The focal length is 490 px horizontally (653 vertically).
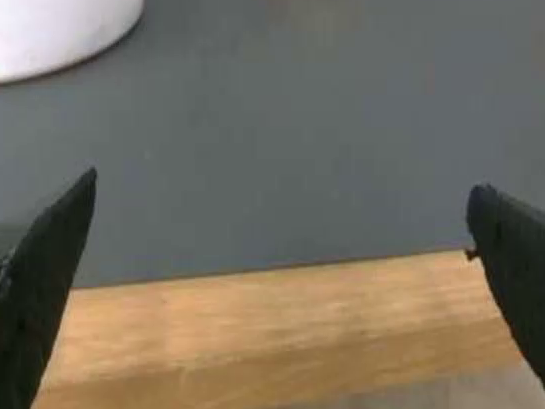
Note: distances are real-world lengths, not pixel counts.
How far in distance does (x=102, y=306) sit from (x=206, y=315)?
0.034 metres

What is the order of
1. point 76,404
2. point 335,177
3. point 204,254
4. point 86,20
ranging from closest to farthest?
point 76,404 → point 204,254 → point 335,177 → point 86,20

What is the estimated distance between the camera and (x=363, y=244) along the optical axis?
0.189 metres

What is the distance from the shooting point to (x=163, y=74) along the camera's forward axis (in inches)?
10.65

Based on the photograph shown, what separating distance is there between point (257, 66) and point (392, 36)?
10.4cm

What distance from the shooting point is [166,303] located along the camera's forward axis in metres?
0.161

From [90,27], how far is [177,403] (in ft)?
0.582

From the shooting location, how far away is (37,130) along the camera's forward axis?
0.221m

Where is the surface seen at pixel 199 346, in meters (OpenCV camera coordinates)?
(-0.023, 0.033, 0.152)

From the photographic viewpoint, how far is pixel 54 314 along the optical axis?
4.06 inches

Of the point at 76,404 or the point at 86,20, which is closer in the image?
the point at 76,404

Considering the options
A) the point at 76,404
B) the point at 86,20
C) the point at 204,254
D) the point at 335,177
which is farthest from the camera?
the point at 86,20

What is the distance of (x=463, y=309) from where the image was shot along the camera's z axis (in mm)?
173

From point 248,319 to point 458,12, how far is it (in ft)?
0.982

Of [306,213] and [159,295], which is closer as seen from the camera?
[159,295]

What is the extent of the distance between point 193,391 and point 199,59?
17.3 centimetres

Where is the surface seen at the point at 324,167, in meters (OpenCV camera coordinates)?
(0.023, -0.013, 0.222)

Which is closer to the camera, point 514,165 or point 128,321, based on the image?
point 128,321

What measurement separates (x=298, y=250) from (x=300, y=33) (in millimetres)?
173

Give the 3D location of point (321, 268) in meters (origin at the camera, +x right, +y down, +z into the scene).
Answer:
(0.018, 0.017, 0.179)

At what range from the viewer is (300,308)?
0.165 m

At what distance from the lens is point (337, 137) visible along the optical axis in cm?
24.0

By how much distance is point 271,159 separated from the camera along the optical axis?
22.2 cm
